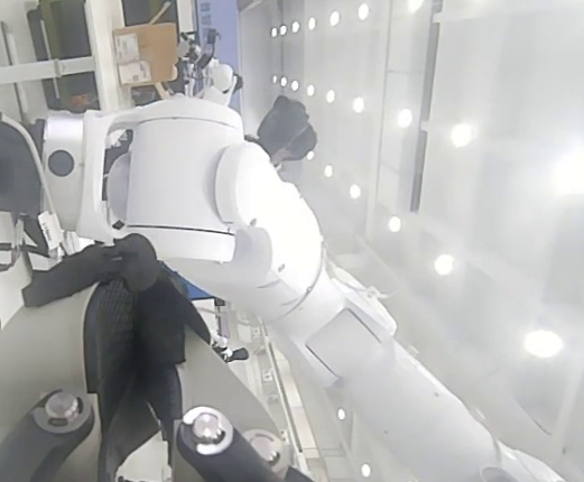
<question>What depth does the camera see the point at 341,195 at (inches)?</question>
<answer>274.1 inches.</answer>
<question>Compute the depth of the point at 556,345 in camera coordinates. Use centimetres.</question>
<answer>508.8 centimetres.</answer>
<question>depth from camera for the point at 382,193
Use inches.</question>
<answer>263.8 inches.</answer>
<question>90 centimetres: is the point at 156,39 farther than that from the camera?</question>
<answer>Yes.</answer>
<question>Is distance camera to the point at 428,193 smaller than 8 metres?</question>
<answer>Yes.</answer>
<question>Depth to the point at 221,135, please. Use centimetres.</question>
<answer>32.2 centimetres.</answer>
